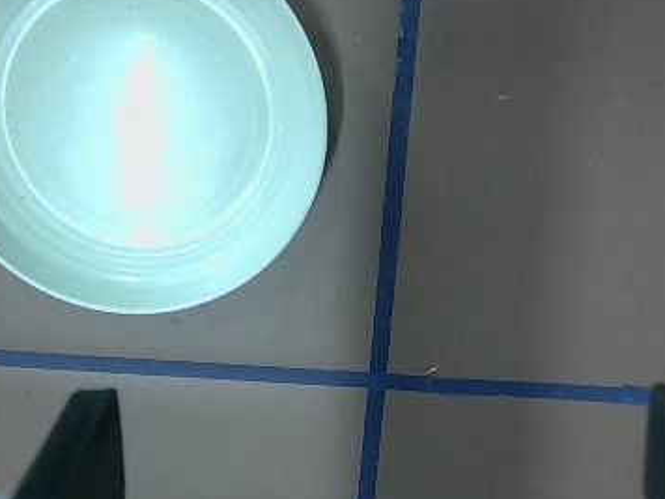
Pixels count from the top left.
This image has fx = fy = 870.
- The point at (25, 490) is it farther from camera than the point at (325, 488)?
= Nope
